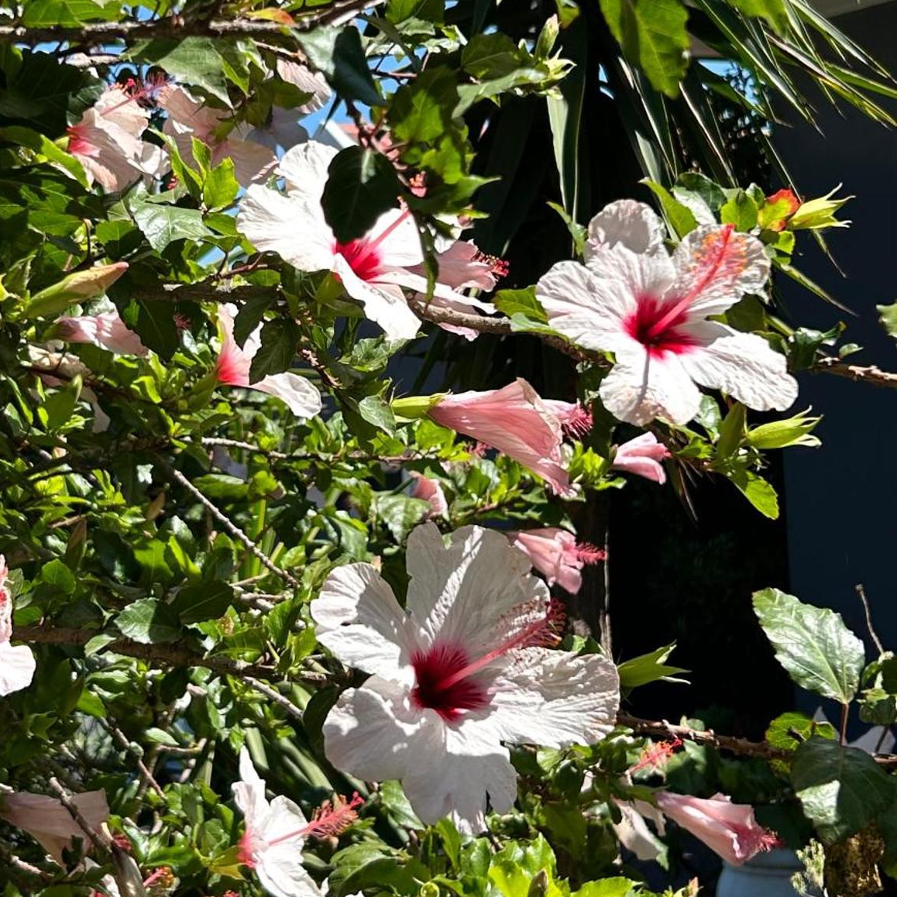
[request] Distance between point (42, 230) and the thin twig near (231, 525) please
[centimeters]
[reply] distance from point (42, 230) to the thin twig near (231, 525) is roughly 29.2 centimeters
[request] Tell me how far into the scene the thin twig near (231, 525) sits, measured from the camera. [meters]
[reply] In camera coordinates, the thin twig near (231, 525) has a depth of 1.358 meters.
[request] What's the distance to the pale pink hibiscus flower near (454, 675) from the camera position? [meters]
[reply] From where the picture was taken, the pale pink hibiscus flower near (454, 675) is about 1.133 meters away.
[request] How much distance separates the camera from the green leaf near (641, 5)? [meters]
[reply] The z-distance from the camera to the green leaf near (641, 5) is 0.888 meters.
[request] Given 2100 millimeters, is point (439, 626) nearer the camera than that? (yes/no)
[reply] Yes.
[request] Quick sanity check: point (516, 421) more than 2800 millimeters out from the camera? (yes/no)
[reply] No.
